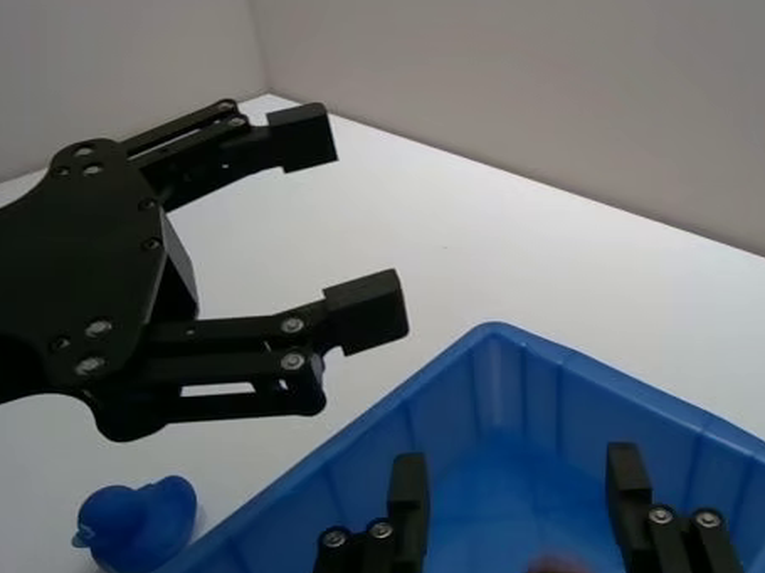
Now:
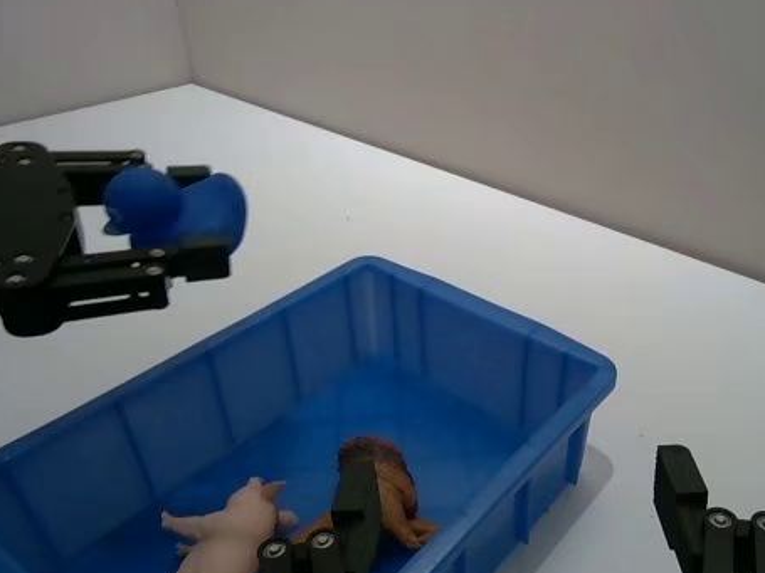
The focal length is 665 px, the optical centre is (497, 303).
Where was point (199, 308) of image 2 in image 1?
hidden
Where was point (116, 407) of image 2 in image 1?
[231, 546]
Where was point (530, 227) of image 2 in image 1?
[653, 252]
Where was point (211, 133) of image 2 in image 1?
hidden
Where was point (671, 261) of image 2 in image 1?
out of view
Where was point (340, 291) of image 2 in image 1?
[464, 367]
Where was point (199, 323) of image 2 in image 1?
hidden
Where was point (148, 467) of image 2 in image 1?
out of view
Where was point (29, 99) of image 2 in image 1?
[112, 126]
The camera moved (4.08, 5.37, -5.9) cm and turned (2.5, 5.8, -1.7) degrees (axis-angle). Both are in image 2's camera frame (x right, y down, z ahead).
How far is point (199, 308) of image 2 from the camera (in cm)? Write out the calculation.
Same point in image 1: hidden, so can't triangulate
Estimated depth ≈ 48.3 cm
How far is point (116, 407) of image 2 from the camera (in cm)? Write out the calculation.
Same point in image 1: (231, 546)
Lens distortion: small
Without the rotation = (231, 546) rotated by (-2.5, -5.8, 1.7) degrees = (136, 583)
Shift in y = 583 − 407 = 176 px
Pixels from centre = 583 − 303 = 280 px
Depth = (focal length × move down − pixels from centre × move ahead) / shift = (665 × 5.37 − 280 × (-5.9)) / 176 = (3571.05 − (-1652)) / 176 = 5223.05 / 176 = 29.7 cm
